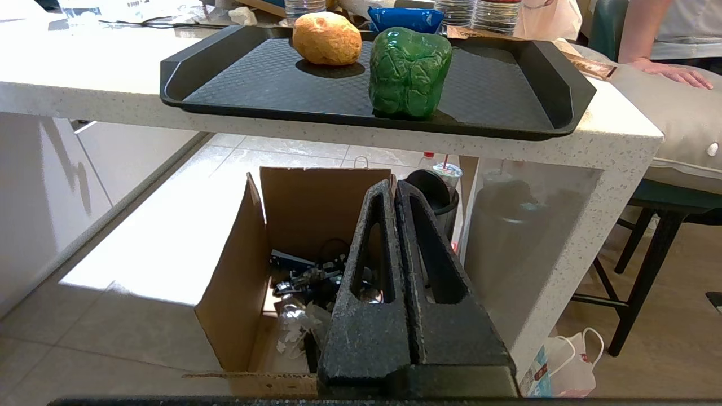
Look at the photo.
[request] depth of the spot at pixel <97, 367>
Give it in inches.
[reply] 37.4 in
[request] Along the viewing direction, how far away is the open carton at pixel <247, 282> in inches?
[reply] 36.8 in
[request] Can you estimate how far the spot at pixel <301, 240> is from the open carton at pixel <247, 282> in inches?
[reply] 9.9 in
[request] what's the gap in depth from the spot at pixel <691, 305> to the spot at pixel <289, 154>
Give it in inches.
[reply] 23.0 in
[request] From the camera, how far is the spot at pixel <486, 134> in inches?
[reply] 11.7 in
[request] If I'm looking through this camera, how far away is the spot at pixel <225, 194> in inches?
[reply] 58.8 in
